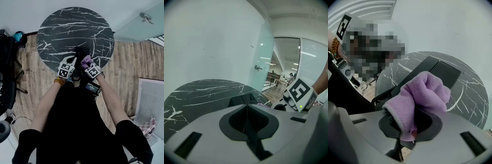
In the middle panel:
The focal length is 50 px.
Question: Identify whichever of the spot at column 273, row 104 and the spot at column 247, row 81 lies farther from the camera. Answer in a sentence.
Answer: Given the spot at column 273, row 104 and the spot at column 247, row 81, the farther one from the lens is the spot at column 247, row 81.

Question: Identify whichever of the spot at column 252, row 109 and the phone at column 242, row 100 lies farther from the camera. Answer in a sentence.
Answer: Given the spot at column 252, row 109 and the phone at column 242, row 100, the farther one from the lens is the phone at column 242, row 100.

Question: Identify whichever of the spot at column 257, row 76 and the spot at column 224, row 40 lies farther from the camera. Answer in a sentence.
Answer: Given the spot at column 257, row 76 and the spot at column 224, row 40, the farther one from the lens is the spot at column 257, row 76.

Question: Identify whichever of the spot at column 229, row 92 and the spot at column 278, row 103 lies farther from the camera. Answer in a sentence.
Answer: Given the spot at column 229, row 92 and the spot at column 278, row 103, the farther one from the lens is the spot at column 229, row 92.

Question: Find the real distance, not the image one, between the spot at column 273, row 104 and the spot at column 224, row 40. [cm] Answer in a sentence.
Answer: The vector from the spot at column 273, row 104 to the spot at column 224, row 40 has a length of 85.2 cm.

